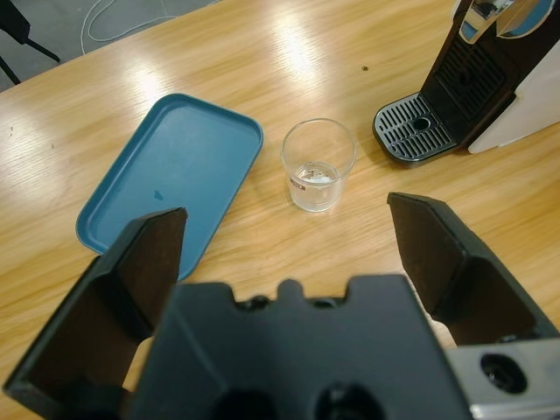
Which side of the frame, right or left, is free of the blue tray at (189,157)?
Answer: right
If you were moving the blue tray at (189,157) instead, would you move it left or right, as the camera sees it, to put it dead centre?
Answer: right
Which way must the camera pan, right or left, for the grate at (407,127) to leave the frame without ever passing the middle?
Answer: left
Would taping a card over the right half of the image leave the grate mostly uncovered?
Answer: no
